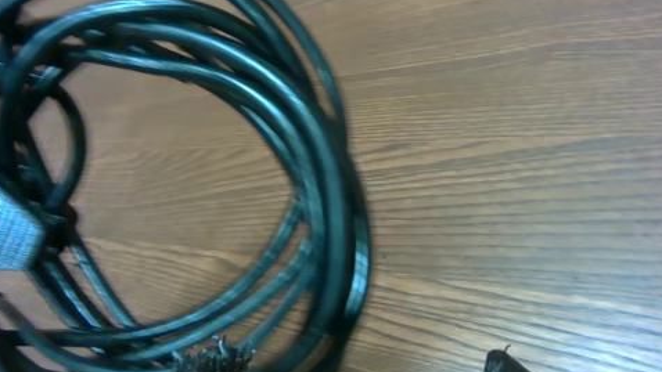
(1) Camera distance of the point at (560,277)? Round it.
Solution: 0.27 m
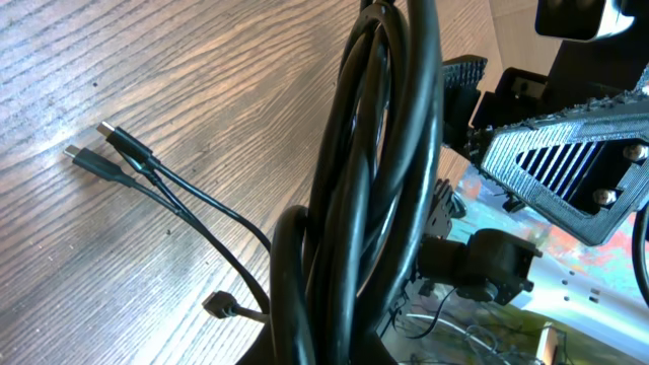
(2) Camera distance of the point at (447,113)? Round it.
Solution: 0.24 m
